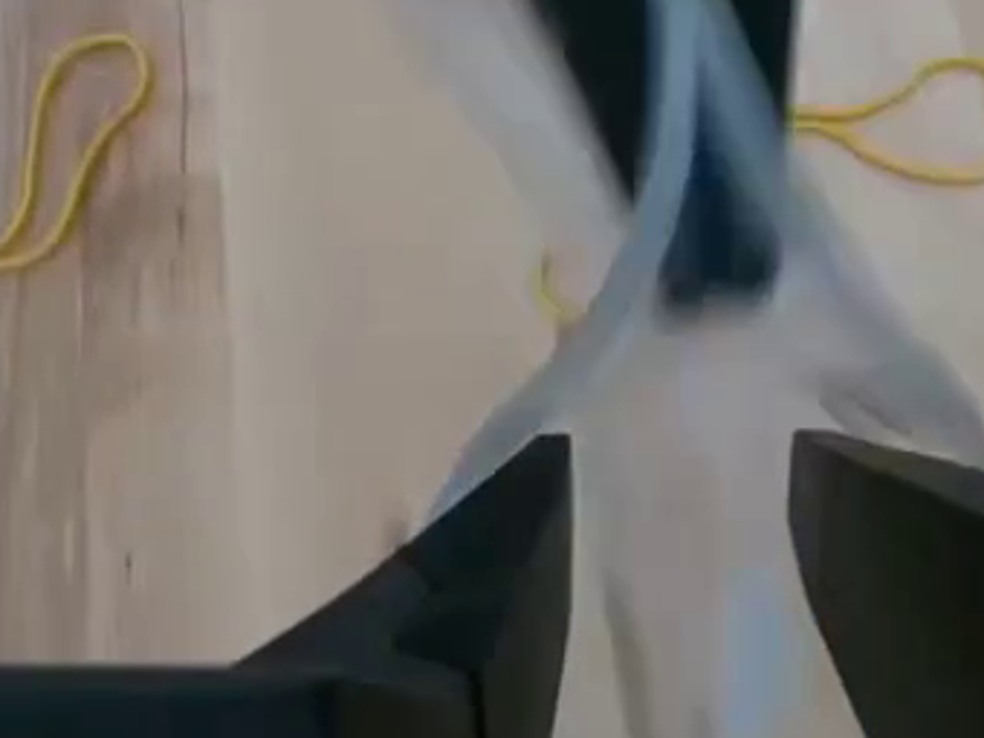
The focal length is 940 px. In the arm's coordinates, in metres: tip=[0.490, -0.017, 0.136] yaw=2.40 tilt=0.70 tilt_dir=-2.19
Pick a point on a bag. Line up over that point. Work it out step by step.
Bag: at (690, 400)
Going straight down, the gripper lands at: (692, 554)
Offset right in the picture ≈ 0.000 m
Offset up in the picture ≈ 0.040 m
Picture right, in the arm's axes = (cos(yaw), sin(yaw)) = (cos(2.40), sin(2.40)) = (-0.737, 0.675)
Picture up, in the arm's axes = (-sin(yaw), cos(yaw)) = (-0.675, -0.737)
Move = offset right * picture right + offset up * picture up = 0.000 * (-0.737, 0.675) + 0.040 * (-0.675, -0.737) = (-0.027, -0.029) m
Goal = tip + move = (0.490, -0.017) + (-0.027, -0.029) = (0.463, -0.046) m
Distance to move = sqrt((-0.027)^2 + (-0.029)^2) = 0.040 m
Lined up before the move (within 0.02 m)? 0.040 >= 0.02, so no
